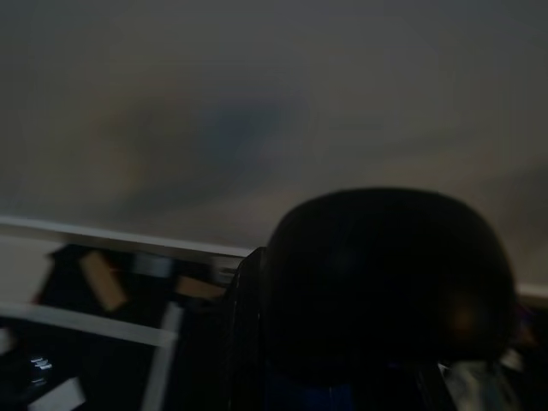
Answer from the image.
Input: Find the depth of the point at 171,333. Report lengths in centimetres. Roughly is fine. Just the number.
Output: 66
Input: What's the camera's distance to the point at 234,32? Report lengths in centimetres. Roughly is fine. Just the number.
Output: 26
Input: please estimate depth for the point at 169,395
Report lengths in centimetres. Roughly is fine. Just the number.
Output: 61
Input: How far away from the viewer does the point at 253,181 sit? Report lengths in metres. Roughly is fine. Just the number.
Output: 0.44
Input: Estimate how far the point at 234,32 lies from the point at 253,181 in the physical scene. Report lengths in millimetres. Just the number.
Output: 207
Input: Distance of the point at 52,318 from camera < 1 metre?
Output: Yep.
